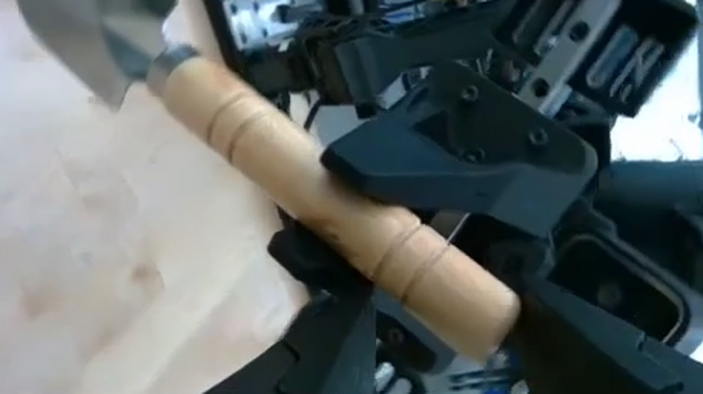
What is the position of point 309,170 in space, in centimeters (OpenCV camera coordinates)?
(-0.9, -0.5, 10.5)

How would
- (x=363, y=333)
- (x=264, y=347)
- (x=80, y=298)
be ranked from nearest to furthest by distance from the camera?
(x=363, y=333) → (x=80, y=298) → (x=264, y=347)

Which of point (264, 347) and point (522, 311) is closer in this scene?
point (522, 311)

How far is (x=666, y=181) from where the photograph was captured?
0.207 m

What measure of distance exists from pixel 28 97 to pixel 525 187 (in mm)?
317

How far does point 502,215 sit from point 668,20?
0.274 feet

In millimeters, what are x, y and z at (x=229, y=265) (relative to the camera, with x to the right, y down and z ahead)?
(-116, 67, 488)

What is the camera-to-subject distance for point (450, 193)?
0.382 ft

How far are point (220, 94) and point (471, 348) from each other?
7.6cm

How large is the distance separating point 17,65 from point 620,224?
352 mm

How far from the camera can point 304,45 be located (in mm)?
533

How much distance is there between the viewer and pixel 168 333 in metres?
0.400

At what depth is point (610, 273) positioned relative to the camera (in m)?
0.163

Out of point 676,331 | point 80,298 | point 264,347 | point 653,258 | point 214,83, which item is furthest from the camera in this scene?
point 264,347

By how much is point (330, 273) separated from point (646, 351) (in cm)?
5.9

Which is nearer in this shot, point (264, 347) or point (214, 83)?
point (214, 83)

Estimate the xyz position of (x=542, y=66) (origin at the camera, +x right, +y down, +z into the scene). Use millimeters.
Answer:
(62, -42, 156)

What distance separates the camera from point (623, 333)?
0.233 ft

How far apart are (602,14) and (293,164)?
0.112 metres

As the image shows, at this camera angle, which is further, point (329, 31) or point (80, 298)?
point (329, 31)

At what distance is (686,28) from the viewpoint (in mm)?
143

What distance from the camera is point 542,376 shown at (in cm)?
8.5

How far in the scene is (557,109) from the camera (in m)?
0.158
